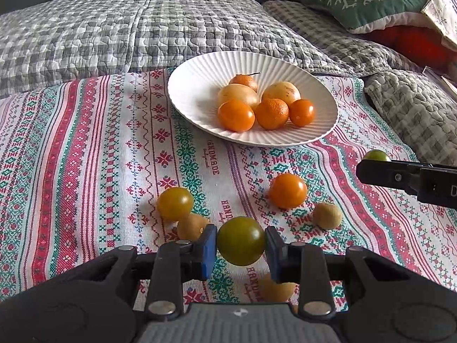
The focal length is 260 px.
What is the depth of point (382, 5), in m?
0.45
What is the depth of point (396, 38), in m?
0.53
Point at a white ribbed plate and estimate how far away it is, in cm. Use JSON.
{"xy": [195, 82], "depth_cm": 32.8}
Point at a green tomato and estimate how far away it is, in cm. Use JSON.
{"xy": [241, 238], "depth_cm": 14.0}
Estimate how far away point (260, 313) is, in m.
0.06
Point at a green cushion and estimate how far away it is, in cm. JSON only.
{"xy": [364, 4], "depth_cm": 46.7}
